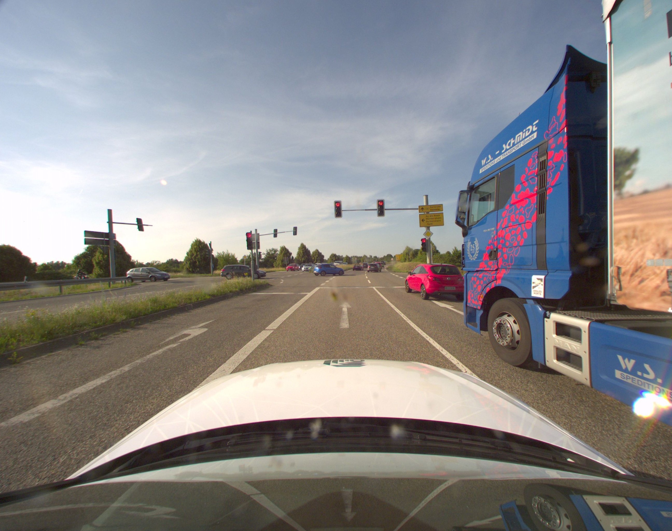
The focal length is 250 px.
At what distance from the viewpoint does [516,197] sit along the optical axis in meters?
3.53

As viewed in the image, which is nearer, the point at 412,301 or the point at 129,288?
the point at 412,301

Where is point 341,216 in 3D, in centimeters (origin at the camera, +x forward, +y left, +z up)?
(2183, -2, 409)

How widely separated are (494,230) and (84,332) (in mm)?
8236

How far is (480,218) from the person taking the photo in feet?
14.6

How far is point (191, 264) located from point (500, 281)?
57890 millimetres

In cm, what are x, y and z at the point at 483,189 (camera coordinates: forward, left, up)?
(447, -255, 130)

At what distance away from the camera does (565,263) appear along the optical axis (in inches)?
117

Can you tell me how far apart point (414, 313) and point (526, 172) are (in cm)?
485

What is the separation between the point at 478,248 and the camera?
4427 millimetres

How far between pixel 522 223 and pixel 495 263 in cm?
80

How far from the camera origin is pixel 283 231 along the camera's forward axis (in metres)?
41.6

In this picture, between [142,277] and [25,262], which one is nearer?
[142,277]

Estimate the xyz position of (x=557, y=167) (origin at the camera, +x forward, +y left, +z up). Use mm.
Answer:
(2882, -2489, 1096)

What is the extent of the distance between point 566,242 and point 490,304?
74.5 inches

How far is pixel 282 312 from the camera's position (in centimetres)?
809

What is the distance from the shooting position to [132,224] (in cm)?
2678

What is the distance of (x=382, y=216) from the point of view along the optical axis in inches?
845

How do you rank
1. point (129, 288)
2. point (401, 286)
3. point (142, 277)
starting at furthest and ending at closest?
point (142, 277) > point (129, 288) > point (401, 286)

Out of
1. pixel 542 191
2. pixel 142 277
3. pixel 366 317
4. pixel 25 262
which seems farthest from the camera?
pixel 25 262

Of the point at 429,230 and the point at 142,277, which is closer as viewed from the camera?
the point at 429,230

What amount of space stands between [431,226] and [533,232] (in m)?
18.9

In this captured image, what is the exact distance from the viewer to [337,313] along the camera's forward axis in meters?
7.55
